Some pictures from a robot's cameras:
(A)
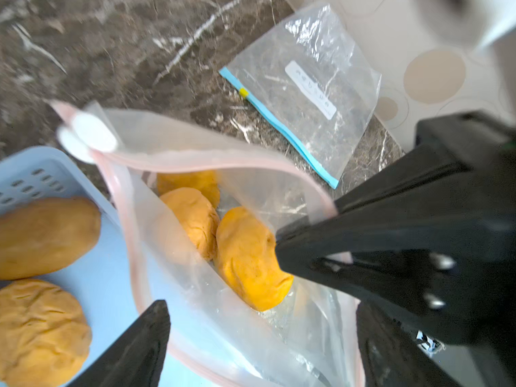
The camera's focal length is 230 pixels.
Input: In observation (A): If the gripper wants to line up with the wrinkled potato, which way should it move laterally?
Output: left
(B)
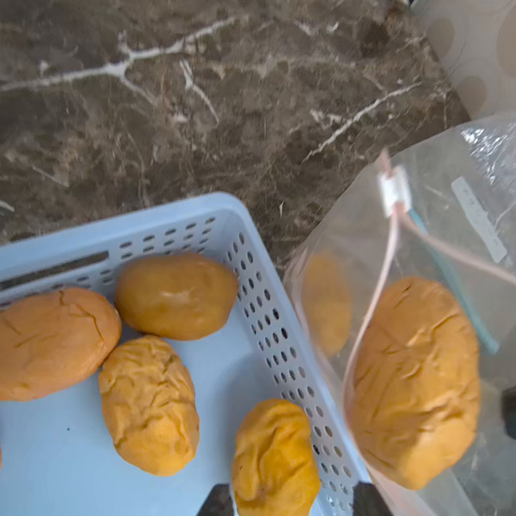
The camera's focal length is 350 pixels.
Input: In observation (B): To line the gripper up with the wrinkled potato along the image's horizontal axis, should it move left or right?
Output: right
